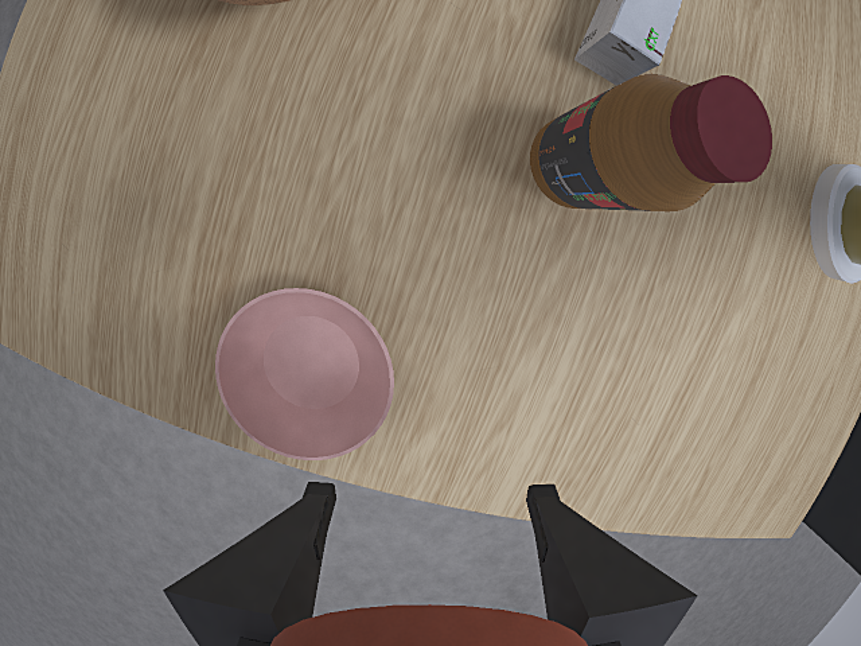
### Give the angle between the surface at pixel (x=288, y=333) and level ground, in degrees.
0°.

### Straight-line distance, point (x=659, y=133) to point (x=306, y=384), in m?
0.197m.

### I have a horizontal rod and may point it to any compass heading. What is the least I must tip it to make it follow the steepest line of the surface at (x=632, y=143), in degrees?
65°.

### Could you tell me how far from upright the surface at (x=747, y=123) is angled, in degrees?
90°.

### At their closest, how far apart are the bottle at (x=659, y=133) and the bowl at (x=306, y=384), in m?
0.104m.

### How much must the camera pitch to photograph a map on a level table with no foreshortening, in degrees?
15°.

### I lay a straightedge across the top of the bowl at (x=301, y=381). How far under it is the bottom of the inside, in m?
0.023m.

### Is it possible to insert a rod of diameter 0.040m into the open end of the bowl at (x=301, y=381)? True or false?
True.

